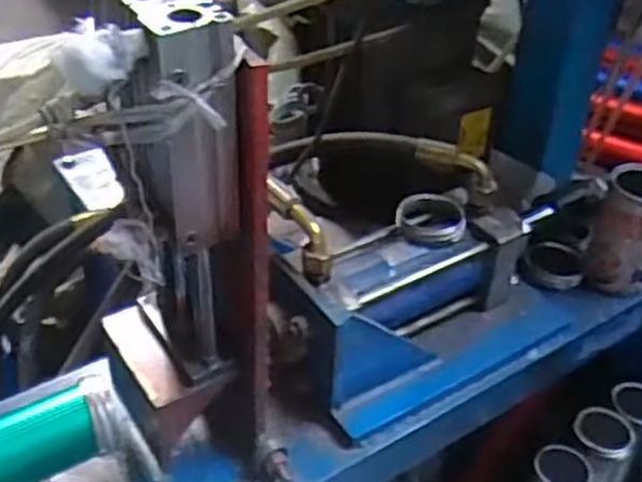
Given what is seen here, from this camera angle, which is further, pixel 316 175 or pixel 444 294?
pixel 316 175

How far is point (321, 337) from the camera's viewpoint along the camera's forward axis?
55.5cm

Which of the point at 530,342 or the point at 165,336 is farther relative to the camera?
the point at 530,342

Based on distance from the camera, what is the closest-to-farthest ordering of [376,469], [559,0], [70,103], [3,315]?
[70,103], [376,469], [559,0], [3,315]

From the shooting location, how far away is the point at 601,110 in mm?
949

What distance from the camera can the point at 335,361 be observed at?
1.843ft

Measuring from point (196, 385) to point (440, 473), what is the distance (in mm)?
548

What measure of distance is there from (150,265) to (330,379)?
0.20 meters

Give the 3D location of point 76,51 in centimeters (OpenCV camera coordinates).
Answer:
(-10.9, -8.4, 33.0)

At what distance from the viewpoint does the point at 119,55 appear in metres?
0.34

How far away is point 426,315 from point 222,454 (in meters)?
0.21

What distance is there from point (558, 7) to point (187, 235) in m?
0.46

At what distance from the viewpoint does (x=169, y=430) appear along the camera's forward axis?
1.662ft

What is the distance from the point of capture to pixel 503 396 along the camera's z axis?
711 millimetres

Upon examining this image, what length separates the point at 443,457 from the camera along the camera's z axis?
0.96 meters

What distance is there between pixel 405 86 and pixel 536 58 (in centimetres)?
12.8

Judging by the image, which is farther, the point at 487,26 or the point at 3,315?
the point at 487,26

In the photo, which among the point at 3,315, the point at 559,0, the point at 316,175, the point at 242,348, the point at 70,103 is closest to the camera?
the point at 70,103

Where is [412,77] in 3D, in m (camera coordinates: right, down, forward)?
(0.092, -0.166, 0.763)

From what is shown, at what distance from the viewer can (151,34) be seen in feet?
1.15

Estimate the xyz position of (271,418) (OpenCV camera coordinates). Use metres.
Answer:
(-0.040, 0.143, 0.605)

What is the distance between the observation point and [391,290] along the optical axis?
1.994 ft

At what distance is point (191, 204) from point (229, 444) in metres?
0.24
